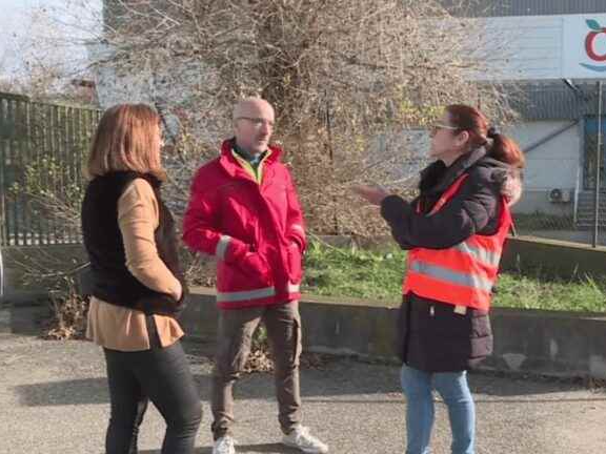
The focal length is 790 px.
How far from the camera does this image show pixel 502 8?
19009 millimetres

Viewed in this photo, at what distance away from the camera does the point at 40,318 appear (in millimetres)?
7221

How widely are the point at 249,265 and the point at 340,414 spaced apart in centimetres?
137

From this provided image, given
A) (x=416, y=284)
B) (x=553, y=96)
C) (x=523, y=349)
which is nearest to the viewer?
(x=416, y=284)

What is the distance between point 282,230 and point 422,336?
3.21ft

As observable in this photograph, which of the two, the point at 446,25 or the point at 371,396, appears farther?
the point at 446,25

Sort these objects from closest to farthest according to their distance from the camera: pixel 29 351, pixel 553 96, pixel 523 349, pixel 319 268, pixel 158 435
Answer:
pixel 158 435
pixel 523 349
pixel 29 351
pixel 319 268
pixel 553 96

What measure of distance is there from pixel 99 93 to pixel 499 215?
5.75 meters

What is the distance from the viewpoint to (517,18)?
19.3 meters

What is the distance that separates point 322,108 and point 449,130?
4.24 meters

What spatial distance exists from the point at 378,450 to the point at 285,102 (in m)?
4.07

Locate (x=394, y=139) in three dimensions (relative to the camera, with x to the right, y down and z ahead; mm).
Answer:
(922, -890, 7977)

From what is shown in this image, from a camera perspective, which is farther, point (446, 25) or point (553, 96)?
point (553, 96)

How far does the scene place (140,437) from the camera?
4316mm

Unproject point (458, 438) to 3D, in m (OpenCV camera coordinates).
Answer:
(0.67, 0.92, 3.41)

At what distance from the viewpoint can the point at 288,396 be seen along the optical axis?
13.4 feet

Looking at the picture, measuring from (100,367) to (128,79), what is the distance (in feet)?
10.1

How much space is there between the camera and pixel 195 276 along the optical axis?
6.93 m

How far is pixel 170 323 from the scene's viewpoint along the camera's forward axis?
310cm

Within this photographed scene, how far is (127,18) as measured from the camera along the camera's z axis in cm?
750

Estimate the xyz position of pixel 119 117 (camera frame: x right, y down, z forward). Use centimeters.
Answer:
(-70, -42, 305)

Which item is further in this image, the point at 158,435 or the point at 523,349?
the point at 523,349

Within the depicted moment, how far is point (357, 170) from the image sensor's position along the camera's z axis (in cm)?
784
